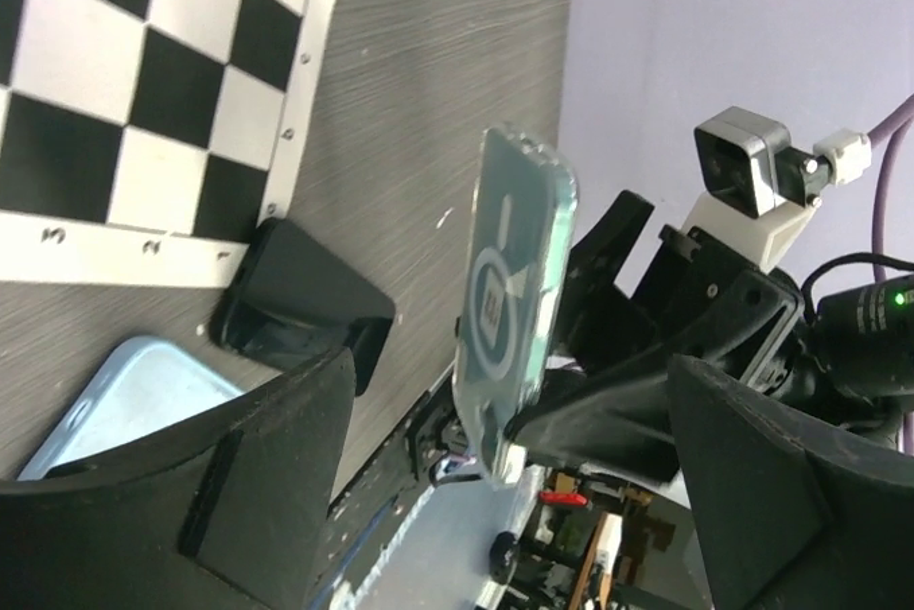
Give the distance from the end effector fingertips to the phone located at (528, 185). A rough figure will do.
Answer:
3 in
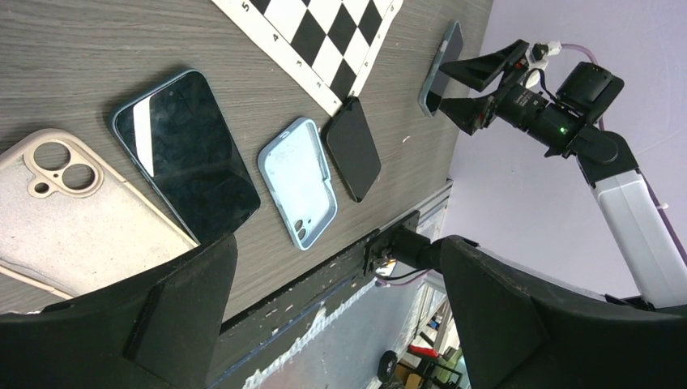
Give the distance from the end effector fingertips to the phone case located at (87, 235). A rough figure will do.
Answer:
7 in
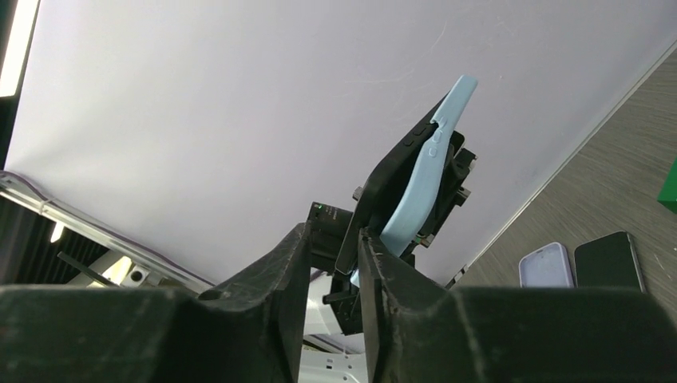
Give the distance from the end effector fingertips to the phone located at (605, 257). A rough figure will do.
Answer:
18 in
